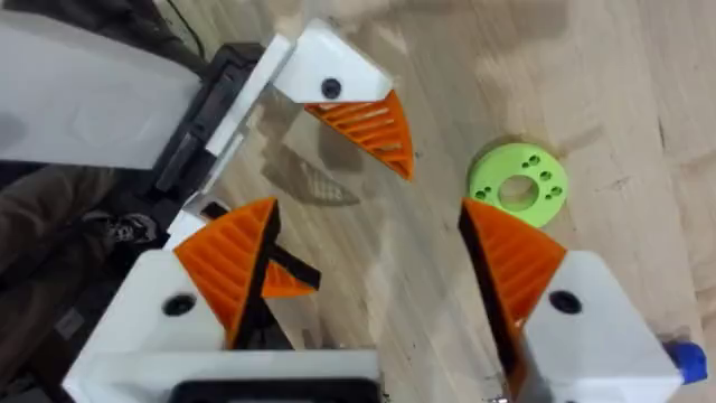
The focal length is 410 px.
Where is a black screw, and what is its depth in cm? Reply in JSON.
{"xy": [565, 301], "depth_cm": 11.9}
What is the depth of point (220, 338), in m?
0.106
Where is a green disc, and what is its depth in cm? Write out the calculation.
Pixel: (518, 161)
Edge pixels: (479, 160), (564, 199)
Size in the image = sqrt((564 - 479)^2 + (199 - 160)^2) = 94 px
True size ≈ 9.0 cm
Depth = focal length * true size / size in the image = 410 * 9.0 / 94 = 39.3 cm
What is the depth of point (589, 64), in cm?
35.5
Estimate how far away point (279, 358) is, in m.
0.095
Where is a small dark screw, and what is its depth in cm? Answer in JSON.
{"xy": [180, 303], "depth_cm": 11.9}
